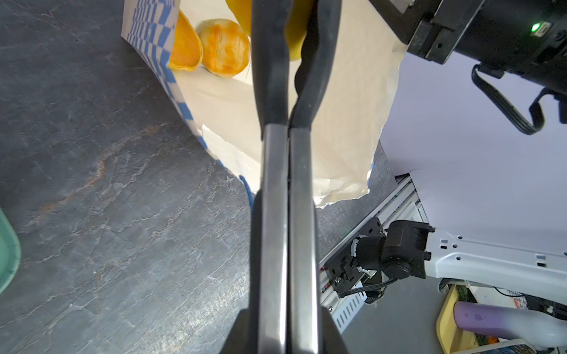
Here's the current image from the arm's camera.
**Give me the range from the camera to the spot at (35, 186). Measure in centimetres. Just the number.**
25.0

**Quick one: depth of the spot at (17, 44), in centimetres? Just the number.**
26.7

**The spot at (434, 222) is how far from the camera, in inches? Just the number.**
29.0

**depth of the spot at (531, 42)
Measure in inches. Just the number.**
6.4

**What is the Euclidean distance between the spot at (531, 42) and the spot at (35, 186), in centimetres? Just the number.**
44.2

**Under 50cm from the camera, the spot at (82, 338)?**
Yep.

